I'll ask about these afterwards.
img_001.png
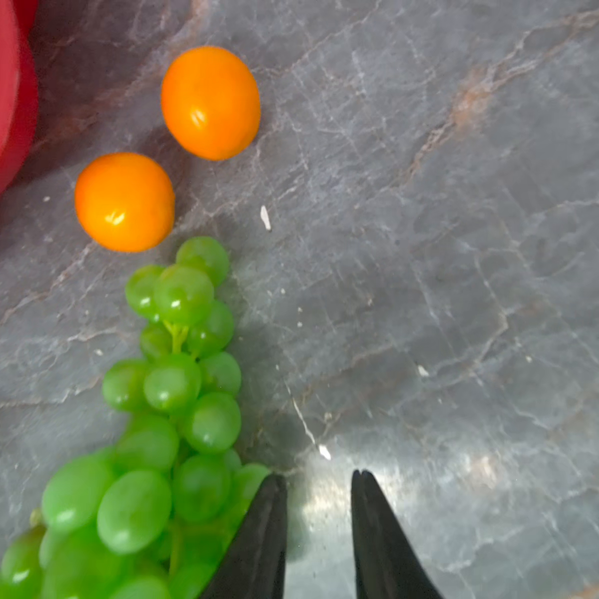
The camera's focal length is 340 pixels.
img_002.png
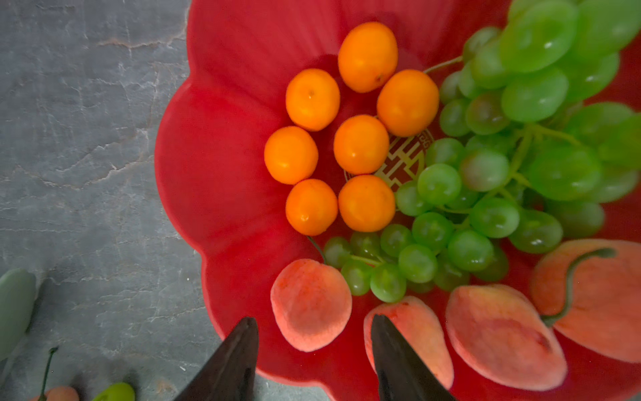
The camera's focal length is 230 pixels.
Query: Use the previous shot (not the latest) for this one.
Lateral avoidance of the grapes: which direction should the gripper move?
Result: Right
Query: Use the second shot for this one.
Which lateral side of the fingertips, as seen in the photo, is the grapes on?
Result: Right
